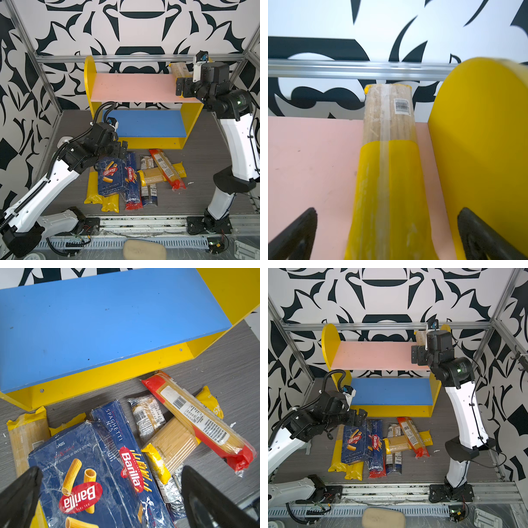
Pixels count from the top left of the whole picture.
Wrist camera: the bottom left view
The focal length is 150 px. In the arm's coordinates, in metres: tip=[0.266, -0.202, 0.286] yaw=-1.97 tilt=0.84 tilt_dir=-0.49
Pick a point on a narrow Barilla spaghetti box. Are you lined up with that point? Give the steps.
Narrow Barilla spaghetti box: at (123, 448)
Where the gripper would land if lowered vertically: (97, 461)
Gap right in the image ~ 0.056 m
Gap up in the image ~ 0.021 m
Image right, in the arm's axes = (cos(yaw), sin(yaw)) = (cos(-1.97), sin(-1.97)) = (-0.389, -0.921)
Image up, in the arm's axes = (-sin(yaw), cos(yaw)) = (0.921, -0.389)
Move = gap right * image right + gap up * image up = 0.056 * (-0.389, -0.921) + 0.021 * (0.921, -0.389) = (-0.002, -0.060) m
Goal = tip + move = (0.266, -0.202) + (-0.002, -0.060) = (0.264, -0.262) m
Distance to move = sqrt((-0.002)**2 + (-0.060)**2) = 0.060 m
Lined up (within 0.02 m)? 0.060 >= 0.02, so no
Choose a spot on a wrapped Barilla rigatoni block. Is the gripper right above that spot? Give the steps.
Wrapped Barilla rigatoni block: at (82, 482)
Where the gripper would land if lowered vertically: (97, 461)
Gap right in the image ~ -0.023 m
Gap up in the image ~ -0.030 m
Image right, in the arm's axes = (cos(yaw), sin(yaw)) = (cos(-1.97), sin(-1.97)) = (-0.389, -0.921)
Image up, in the arm's axes = (-sin(yaw), cos(yaw)) = (0.921, -0.389)
Move = gap right * image right + gap up * image up = -0.023 * (-0.389, -0.921) + (-0.030) * (0.921, -0.389) = (-0.019, 0.033) m
Goal = tip + move = (0.266, -0.202) + (-0.019, 0.033) = (0.247, -0.169) m
Distance to move = sqrt((-0.019)**2 + 0.033**2) = 0.038 m
Lined up (within 0.02 m)? 0.038 >= 0.02, so no
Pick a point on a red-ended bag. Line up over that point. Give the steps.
Red-ended bag: at (199, 420)
Where the gripper would land if lowered vertically: (97, 461)
Gap right in the image ~ 0.232 m
Gap up in the image ~ 0.074 m
Image right, in the arm's axes = (cos(yaw), sin(yaw)) = (cos(-1.97), sin(-1.97)) = (-0.389, -0.921)
Image up, in the arm's axes = (-sin(yaw), cos(yaw)) = (0.921, -0.389)
Move = gap right * image right + gap up * image up = 0.232 * (-0.389, -0.921) + 0.074 * (0.921, -0.389) = (-0.022, -0.242) m
Goal = tip + move = (0.266, -0.202) + (-0.022, -0.242) = (0.244, -0.444) m
Distance to move = sqrt((-0.022)**2 + (-0.242)**2) = 0.243 m
Lined up before the move (within 0.02 m)? 0.243 >= 0.02, so no
